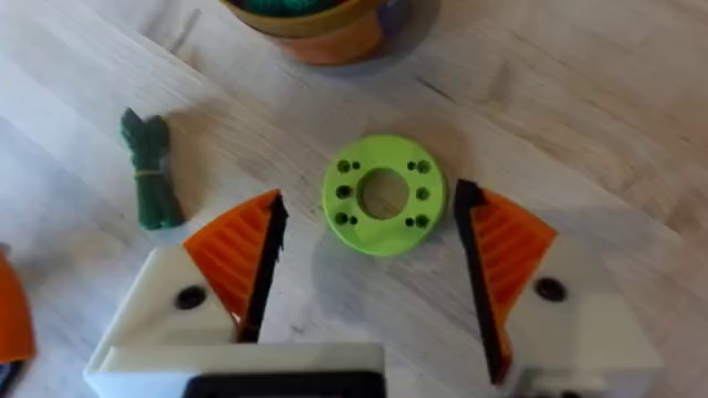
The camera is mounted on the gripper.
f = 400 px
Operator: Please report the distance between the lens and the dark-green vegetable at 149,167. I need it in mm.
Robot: Looks like 337 millimeters.
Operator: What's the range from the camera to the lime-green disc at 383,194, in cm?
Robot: Looks like 31.8 centimeters.
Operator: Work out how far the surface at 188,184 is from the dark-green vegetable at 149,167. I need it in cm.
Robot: 3.3 centimeters
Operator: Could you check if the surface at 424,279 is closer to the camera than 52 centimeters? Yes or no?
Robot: yes
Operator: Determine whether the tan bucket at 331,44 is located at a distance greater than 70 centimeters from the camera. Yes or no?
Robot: no
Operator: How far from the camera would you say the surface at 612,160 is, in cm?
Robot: About 30.6 centimeters from the camera.
